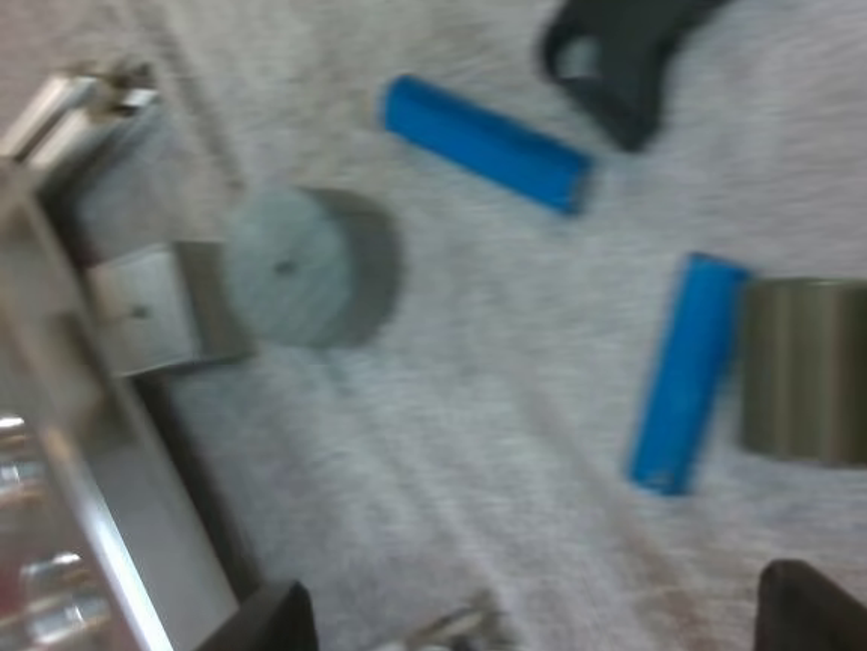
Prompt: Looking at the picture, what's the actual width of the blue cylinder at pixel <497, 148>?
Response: 1.7 centimetres

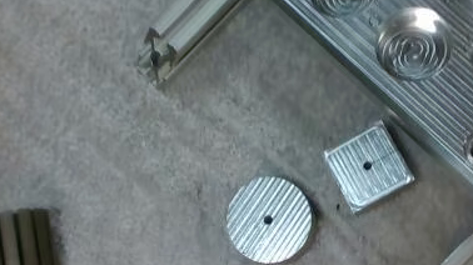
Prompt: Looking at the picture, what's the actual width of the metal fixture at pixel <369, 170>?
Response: 3.8 centimetres

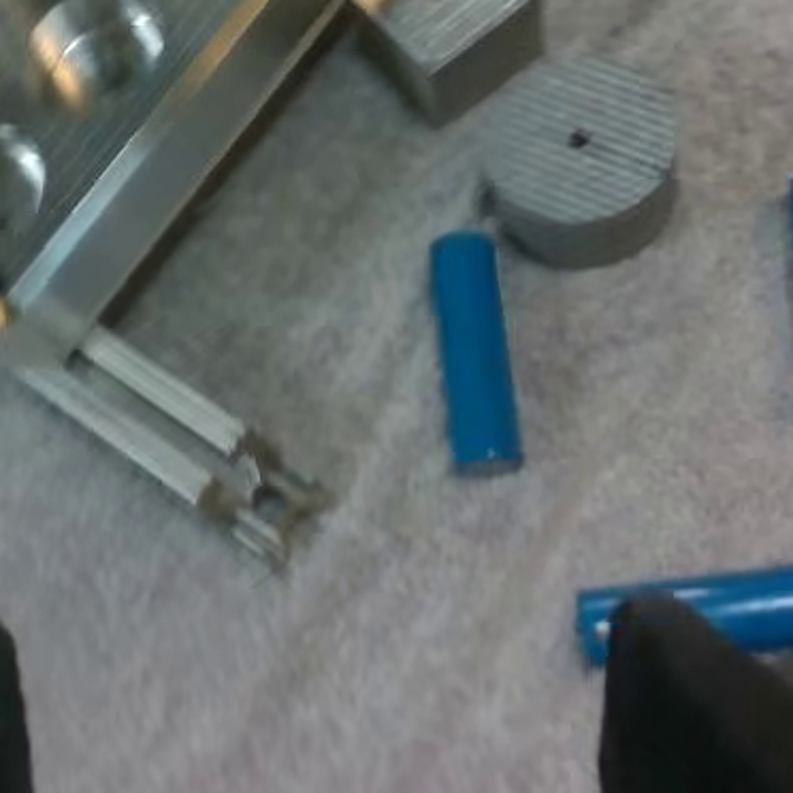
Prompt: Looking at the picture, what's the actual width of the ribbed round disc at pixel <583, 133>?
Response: 4.8 centimetres

